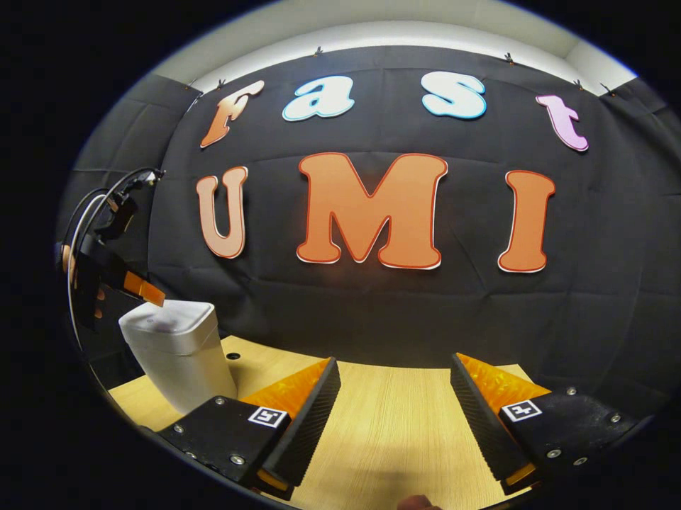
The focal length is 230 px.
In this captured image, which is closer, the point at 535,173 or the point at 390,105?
the point at 535,173

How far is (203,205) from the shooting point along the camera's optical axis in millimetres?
665

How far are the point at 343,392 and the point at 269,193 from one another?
61.2 centimetres

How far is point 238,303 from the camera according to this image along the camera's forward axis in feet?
2.292

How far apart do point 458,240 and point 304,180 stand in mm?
398

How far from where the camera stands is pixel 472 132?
40.5 cm

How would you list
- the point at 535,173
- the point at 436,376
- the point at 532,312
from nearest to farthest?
the point at 535,173, the point at 532,312, the point at 436,376

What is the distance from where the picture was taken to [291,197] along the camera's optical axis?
1.799 feet

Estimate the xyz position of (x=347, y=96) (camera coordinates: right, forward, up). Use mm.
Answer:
(-10, 499, 507)

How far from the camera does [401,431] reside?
324 millimetres

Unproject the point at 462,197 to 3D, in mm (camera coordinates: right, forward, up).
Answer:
(260, 432, 148)

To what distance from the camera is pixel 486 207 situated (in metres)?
0.419

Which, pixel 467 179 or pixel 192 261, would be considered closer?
pixel 467 179

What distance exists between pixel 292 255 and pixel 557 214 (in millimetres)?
693

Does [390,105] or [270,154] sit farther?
[270,154]

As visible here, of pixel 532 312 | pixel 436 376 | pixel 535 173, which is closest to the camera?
pixel 535 173

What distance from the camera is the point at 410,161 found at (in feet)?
1.476

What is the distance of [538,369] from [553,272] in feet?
1.311

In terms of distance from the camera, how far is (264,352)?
0.686 m

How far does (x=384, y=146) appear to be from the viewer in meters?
0.471

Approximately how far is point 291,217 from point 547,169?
67.7 centimetres

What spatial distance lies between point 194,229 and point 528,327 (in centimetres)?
112.5

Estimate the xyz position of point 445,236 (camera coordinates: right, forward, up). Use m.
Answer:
(0.227, 0.457, 0.047)
